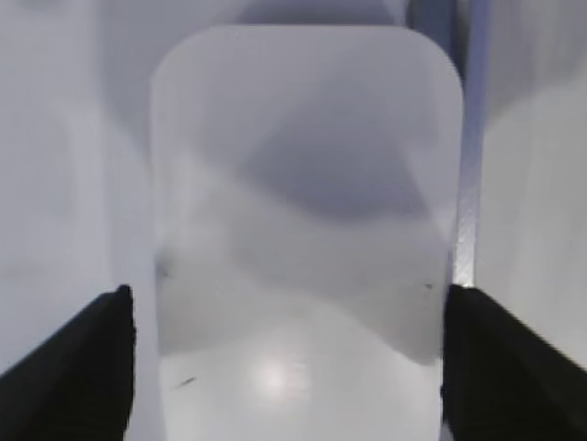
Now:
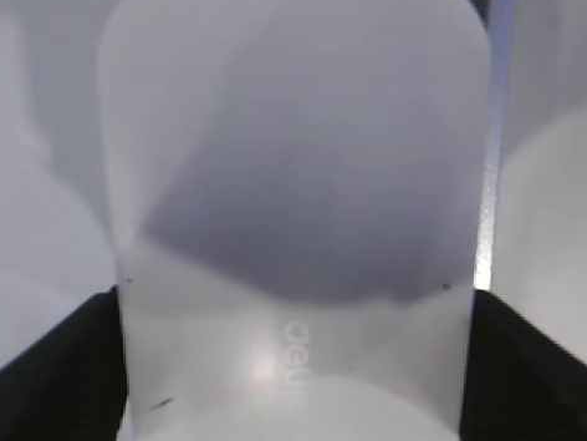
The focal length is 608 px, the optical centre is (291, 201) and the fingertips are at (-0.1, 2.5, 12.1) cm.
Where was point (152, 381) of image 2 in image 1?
[178, 362]
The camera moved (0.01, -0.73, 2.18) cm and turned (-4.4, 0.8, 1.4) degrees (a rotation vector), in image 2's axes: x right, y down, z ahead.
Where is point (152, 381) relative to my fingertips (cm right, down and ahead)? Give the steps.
Same point in image 1: (178, 362)
Lens distortion: small
With the camera's turn undone = (178, 362) rotated by (4.4, -0.8, -1.4) degrees = (175, 316)
Disparity in y = 316 - 381 = -65 px
Pixels from centre = 316 - 201 = 115 px
Depth = (focal length * move down - pixels from centre * move ahead) / disparity = (608 * (-0.73) - 115 * 2.18) / (-65) = (-443.84 - 250.7) / (-65) = -694.54 / (-65) = 10.7 cm
Right of the camera = (x - centre x) * depth / focal length = (152 - 291) * 10.7 / 608 = -2.4 cm
Down from the camera = (y - centre y) * depth / focal length = (381 - 201) * 10.7 / 608 = 3.2 cm
Offset = (right, down, depth) - fingertips = (-2.4, 3.2, 10.7) - (-0.1, 2.5, 12.1) = (-2.3, 0.7, -1.4) cm
If I closed now, would that point be between the fingertips? maybe
